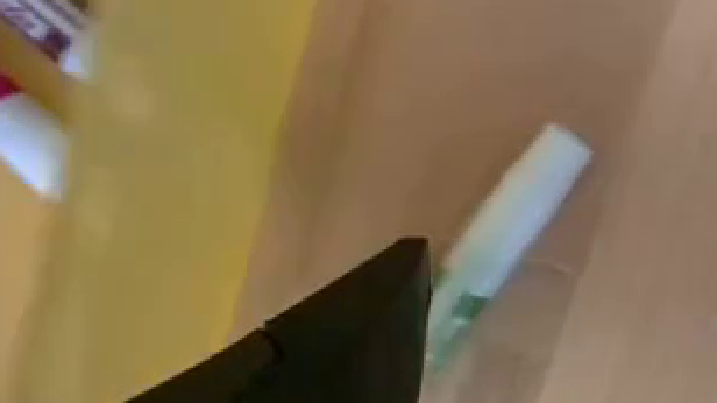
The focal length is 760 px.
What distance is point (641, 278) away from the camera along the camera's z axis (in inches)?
4.79

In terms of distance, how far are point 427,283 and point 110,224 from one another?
73 mm

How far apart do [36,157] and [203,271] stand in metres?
0.033

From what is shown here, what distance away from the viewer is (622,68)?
11.6 cm

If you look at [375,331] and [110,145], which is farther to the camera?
[110,145]

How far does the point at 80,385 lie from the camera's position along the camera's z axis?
0.152 metres

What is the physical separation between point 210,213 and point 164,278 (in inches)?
0.59

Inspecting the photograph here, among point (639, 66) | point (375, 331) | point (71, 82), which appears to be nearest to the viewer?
point (375, 331)

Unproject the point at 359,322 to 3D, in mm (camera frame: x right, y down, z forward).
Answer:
(1, 12, 80)

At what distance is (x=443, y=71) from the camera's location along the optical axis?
0.408ft

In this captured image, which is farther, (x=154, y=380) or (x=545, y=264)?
(x=154, y=380)

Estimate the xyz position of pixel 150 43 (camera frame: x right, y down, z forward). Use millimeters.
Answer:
(-34, -27, 136)

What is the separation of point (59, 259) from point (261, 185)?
3.9 centimetres

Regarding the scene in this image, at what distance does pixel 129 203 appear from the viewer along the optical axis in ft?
0.466

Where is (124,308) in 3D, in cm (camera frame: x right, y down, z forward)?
(-4.0, 1.9, 14.7)

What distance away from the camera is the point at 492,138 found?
4.90 inches

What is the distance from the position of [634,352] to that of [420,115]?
0.055 metres

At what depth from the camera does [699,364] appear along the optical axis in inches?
4.78

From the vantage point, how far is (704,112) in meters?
0.114

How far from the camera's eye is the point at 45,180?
137 mm

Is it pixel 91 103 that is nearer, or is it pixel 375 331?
pixel 375 331

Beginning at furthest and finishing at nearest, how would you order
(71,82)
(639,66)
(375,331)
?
(71,82) → (639,66) → (375,331)
